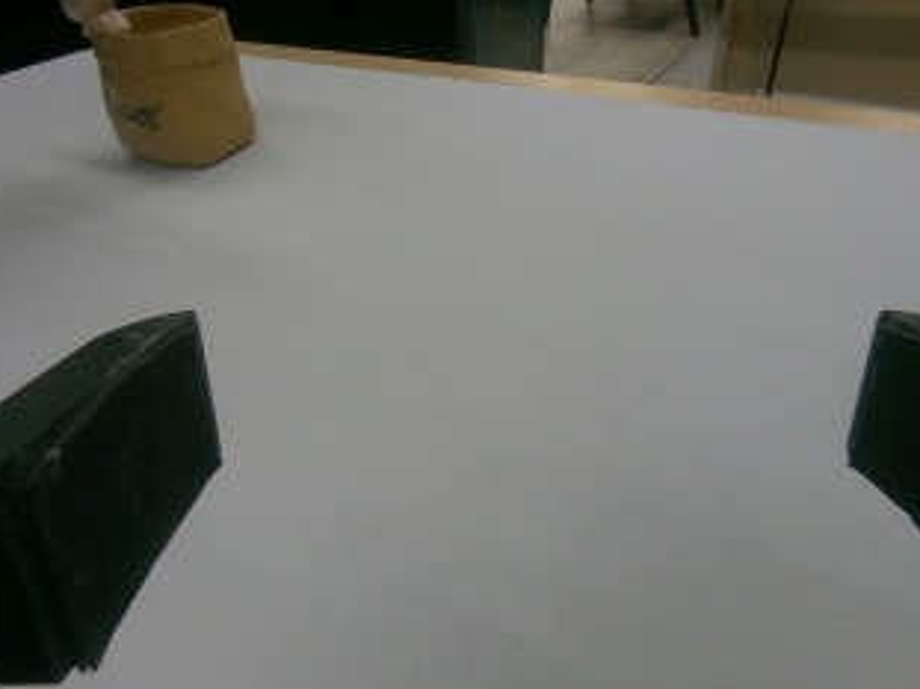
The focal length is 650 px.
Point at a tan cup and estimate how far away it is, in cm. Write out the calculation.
Position in the image: (176, 102)
Endpoints: (108, 102), (237, 69)
Size in pixels = √((237 - 108)² + (102 - 69)²) = 133 px
Actual size ≈ 7.8 cm
Depth = focal length · actual size / size in pixels = 650 · 7.8 / 133 = 38.1 cm
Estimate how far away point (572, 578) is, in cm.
16.7
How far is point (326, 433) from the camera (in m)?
0.214
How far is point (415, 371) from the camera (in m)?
0.235
